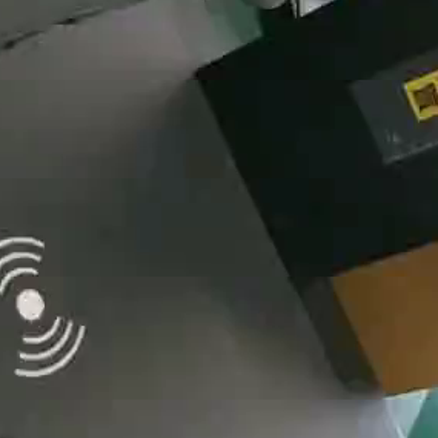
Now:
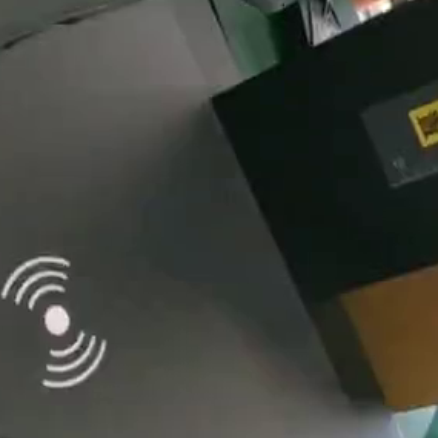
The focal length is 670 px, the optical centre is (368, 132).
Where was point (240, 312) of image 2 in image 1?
[227, 295]
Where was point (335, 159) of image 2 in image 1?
[326, 134]
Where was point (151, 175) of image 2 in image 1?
[131, 151]
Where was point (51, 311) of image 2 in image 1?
[24, 295]
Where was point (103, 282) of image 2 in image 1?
[80, 266]
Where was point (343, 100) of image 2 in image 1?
[334, 72]
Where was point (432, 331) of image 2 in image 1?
[425, 313]
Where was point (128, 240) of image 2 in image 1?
[107, 219]
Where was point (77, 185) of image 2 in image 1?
[51, 160]
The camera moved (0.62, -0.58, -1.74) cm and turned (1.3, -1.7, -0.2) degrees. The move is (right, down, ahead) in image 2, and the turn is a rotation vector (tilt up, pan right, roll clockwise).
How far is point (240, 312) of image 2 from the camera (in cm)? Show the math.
In image 1: (227, 295)
Lens distortion: small
Corrected for the turn = (227, 295) rotated by (-1.3, 1.7, 0.2) degrees = (246, 310)
Parallax in x = 246 - 240 = 6 px, too small to triangulate
Depth by eye ≈ 34.7 cm
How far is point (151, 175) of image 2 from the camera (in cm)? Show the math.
In image 1: (131, 151)
Lens distortion: small
Corrected for the turn = (131, 151) rotated by (-1.3, 1.7, 0.2) degrees = (153, 165)
Parallax in y = 165 - 175 = -10 px
Pixels from centre = 165 - 132 = 33 px
Depth = (focal length · move down - pixels from centre · move ahead) / parallax = (670 · (-0.58) - 33 · (-1.74)) / (-10) = (-388.6 - (-57.42)) / (-10) = -331.18 / (-10) = 33.1 cm
